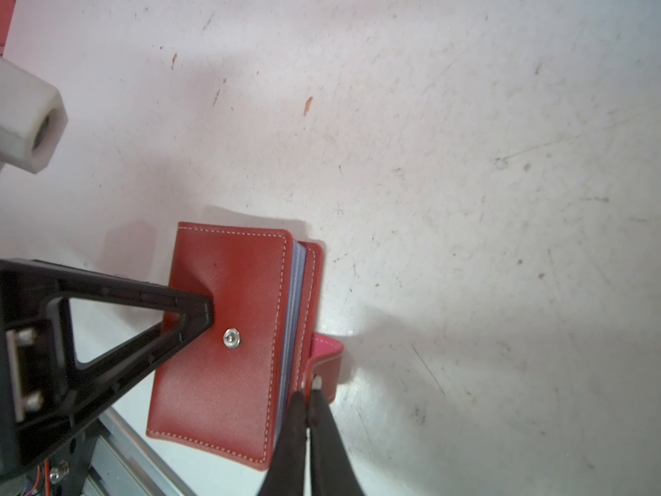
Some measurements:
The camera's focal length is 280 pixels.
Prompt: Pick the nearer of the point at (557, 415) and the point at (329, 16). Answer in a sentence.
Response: The nearer to the camera, of the point at (557, 415) and the point at (329, 16), is the point at (557, 415).

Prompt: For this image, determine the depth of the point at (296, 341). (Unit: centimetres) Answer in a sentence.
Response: From the lens, the point at (296, 341) is about 13.2 centimeters away.

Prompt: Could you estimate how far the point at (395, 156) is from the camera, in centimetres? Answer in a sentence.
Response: The point at (395, 156) is at a depth of 13.0 centimeters.

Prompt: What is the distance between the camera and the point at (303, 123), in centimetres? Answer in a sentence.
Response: Looking through the camera, the point at (303, 123) is about 14.8 centimeters away.

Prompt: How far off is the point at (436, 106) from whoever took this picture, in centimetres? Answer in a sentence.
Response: In camera coordinates, the point at (436, 106) has a depth of 12.6 centimeters.

